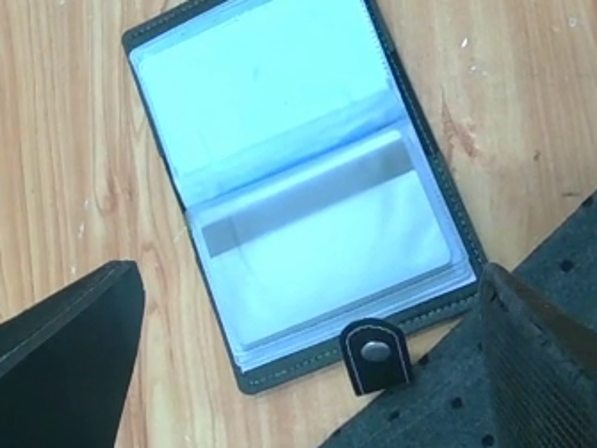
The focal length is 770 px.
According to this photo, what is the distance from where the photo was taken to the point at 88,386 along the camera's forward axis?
0.395ft

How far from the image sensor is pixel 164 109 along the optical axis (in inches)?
12.21

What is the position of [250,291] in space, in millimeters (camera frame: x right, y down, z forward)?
(-18, 25, 293)

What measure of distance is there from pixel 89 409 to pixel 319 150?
0.604 ft

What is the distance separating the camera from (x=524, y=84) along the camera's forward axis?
28.1cm

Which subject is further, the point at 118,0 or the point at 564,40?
the point at 118,0

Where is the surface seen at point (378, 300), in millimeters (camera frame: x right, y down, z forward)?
(29, 27, 279)

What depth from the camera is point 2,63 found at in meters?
0.345

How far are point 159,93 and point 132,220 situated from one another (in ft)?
0.175

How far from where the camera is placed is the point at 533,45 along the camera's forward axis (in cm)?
28.1

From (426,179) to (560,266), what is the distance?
0.188ft

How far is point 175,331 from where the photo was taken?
0.310 m

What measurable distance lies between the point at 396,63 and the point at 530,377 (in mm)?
203

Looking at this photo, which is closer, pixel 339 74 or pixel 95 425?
pixel 95 425

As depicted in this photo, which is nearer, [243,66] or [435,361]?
[435,361]

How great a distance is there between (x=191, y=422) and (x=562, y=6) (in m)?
0.213

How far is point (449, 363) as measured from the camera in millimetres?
272

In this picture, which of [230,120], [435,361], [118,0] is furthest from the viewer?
[118,0]

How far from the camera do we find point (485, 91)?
28.5 centimetres

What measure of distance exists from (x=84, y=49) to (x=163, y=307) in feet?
0.388

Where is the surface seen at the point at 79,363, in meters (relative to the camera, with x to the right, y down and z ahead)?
(-0.032, 0.020, 0.115)

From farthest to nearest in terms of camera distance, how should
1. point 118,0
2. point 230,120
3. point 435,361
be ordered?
point 118,0
point 230,120
point 435,361

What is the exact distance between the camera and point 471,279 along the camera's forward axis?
0.896ft
